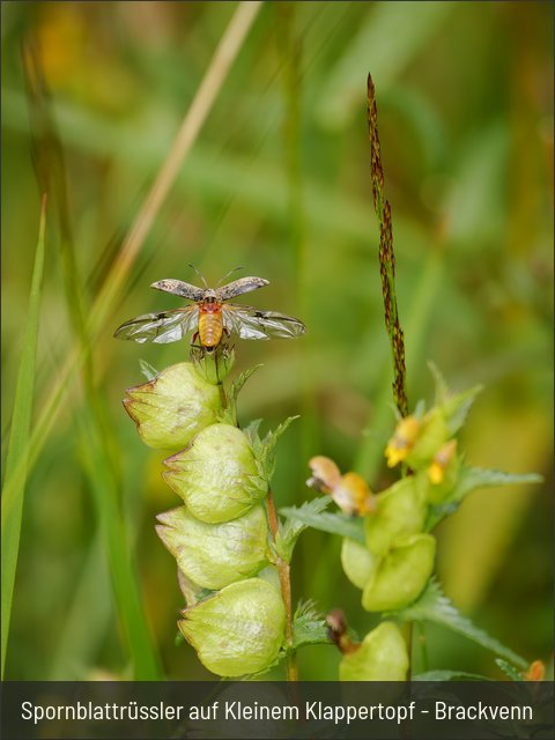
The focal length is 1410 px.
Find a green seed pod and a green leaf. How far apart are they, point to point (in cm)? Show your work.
Green seed pod: pixel (215, 546), depth ≈ 18.7 cm
Green leaf: pixel (453, 621), depth ≈ 16.9 cm
Offset across the image ≈ 3.0 cm
Depth offset = 18.7 − 16.9 = 1.8 cm
Straight-line distance = √(offset across the image² + depth offset²) = √(3.0² + 1.8²) = 3.5 cm
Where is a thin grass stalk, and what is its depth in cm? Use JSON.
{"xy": [386, 256], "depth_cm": 16.9}
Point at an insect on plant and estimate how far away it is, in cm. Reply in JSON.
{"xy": [209, 316], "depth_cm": 20.1}
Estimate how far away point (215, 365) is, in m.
0.190
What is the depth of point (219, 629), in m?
0.188
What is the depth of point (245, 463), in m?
0.184
